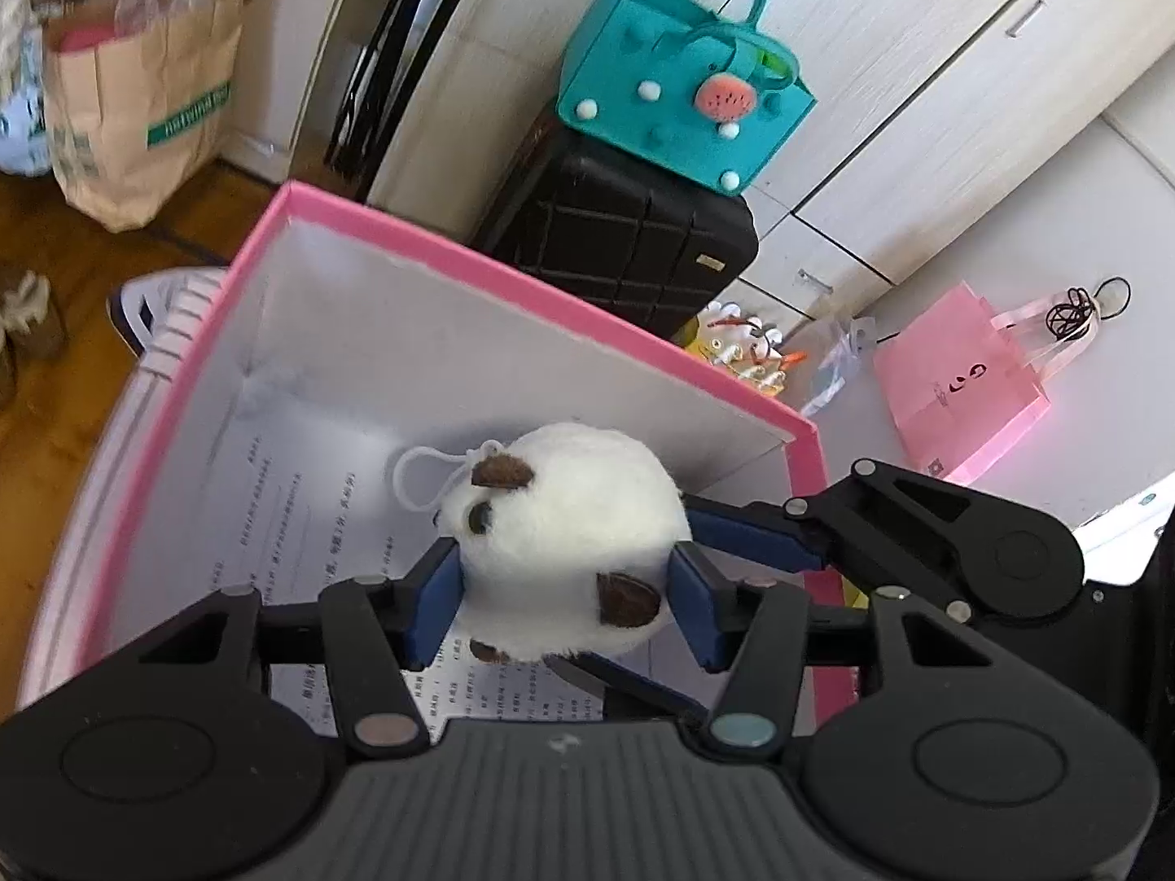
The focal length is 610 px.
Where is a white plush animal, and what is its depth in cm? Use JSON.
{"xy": [566, 554], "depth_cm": 14.6}
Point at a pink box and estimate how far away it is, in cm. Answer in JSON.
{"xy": [521, 284], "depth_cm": 17.6}
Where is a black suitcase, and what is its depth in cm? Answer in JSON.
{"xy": [623, 245], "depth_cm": 80.4}
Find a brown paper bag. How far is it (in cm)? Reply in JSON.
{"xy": [142, 107], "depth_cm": 58.9}
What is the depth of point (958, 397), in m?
0.86
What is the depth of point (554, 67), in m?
0.80
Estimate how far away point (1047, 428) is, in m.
0.74
